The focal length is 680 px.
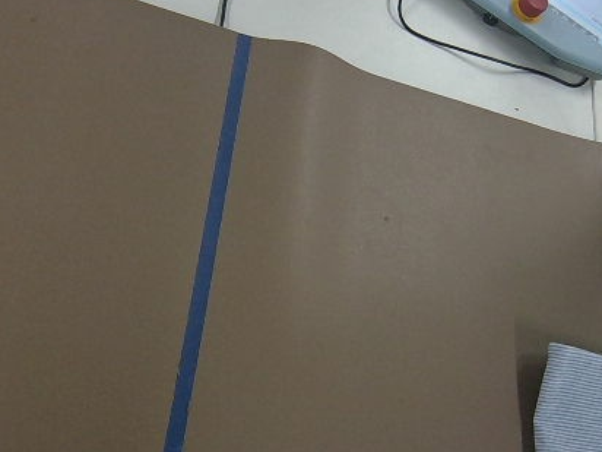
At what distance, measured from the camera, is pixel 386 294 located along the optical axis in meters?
0.457

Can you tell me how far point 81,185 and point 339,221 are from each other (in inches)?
6.57

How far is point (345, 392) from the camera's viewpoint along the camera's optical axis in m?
0.425

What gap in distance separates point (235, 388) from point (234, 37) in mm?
244

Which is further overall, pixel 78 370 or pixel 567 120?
pixel 567 120

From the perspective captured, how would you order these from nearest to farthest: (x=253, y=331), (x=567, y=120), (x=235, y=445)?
(x=235, y=445)
(x=253, y=331)
(x=567, y=120)

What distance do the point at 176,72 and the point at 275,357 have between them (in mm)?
201

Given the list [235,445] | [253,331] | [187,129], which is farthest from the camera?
[187,129]

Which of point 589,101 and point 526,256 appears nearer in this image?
point 526,256

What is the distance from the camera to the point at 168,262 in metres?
0.417

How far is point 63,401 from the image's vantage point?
1.225ft

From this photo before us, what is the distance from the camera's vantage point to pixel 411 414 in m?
0.434

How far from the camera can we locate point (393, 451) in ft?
1.386

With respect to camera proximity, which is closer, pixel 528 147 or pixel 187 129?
pixel 187 129

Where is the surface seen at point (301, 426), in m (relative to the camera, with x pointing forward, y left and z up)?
(0.409, -0.001, -0.120)

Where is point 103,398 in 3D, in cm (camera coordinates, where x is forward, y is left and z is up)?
(38.0, 10.8, -9.5)

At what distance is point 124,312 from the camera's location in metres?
0.399

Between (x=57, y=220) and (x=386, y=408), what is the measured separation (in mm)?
231

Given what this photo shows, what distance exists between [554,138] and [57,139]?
0.383 metres

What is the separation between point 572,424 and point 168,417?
10.93 inches

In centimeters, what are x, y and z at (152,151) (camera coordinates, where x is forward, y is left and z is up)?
(43.8, 9.4, 4.7)

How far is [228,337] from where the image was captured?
1.357 feet

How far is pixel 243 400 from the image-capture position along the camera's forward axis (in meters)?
0.404
